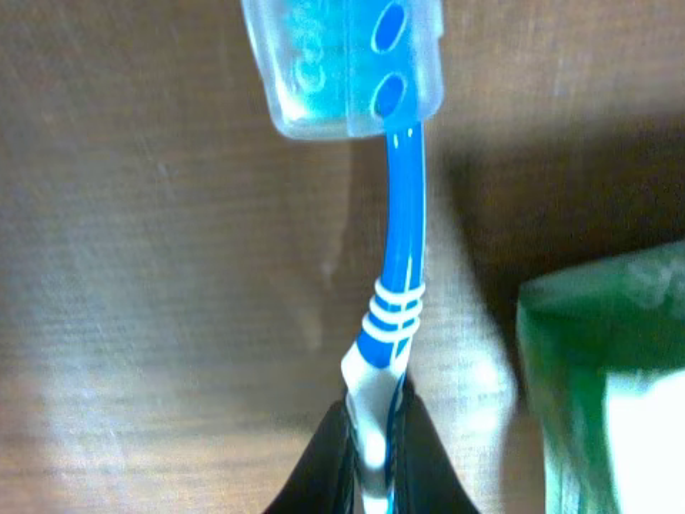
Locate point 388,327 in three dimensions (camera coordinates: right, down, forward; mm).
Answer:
(8, 12, 81)

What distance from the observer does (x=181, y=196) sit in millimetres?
80

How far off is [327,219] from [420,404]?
3.9 cm

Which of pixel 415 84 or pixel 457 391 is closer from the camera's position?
pixel 415 84

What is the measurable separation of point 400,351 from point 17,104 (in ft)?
0.246

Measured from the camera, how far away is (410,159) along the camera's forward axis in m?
0.073

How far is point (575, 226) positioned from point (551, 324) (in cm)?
2.4

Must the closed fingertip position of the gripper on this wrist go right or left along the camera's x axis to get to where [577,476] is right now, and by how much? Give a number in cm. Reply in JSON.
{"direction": "right", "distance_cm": 3.3}

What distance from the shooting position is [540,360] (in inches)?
2.73

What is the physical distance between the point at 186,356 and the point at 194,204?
3.1cm

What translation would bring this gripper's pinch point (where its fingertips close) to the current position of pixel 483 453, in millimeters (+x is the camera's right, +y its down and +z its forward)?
(28, 8, 5)

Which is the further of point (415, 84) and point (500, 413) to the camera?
point (500, 413)

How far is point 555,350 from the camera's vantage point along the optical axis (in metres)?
0.063

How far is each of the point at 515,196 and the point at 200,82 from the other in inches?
2.15

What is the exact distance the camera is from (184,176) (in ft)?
0.257

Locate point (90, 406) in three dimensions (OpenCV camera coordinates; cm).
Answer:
(-5.2, 3.1, 9.7)

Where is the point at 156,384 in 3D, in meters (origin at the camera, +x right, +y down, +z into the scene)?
(-0.038, 0.026, 0.095)

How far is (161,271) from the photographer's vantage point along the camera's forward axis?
85 mm

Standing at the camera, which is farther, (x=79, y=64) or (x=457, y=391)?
(x=457, y=391)

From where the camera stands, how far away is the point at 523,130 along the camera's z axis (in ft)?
0.243

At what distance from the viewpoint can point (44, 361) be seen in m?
0.093

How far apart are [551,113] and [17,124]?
86 mm

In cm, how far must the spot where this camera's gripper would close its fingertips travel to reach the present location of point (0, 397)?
7.3

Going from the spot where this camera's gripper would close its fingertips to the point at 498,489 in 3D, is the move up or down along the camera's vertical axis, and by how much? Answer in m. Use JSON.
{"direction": "down", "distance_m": 0.019}

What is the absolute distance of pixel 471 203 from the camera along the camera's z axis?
7.9 cm
